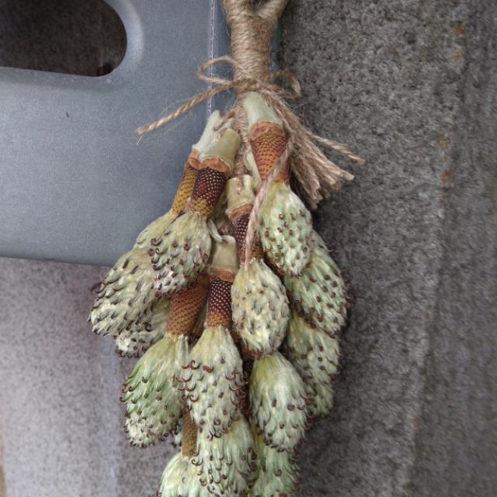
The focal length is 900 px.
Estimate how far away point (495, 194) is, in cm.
52.5
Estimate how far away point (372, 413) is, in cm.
52.5
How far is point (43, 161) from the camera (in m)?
0.566
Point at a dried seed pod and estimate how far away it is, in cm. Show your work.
Location: (279, 197)
Opposite edges: (254, 92), (294, 273)
Apparent size = sqrt((294 - 254)^2 + (273 - 92)^2) = 185 px
Real size: about 10.0 cm
Depth = focal length * real size / apparent size = 900 * 10.0 / 185 = 48.6 cm
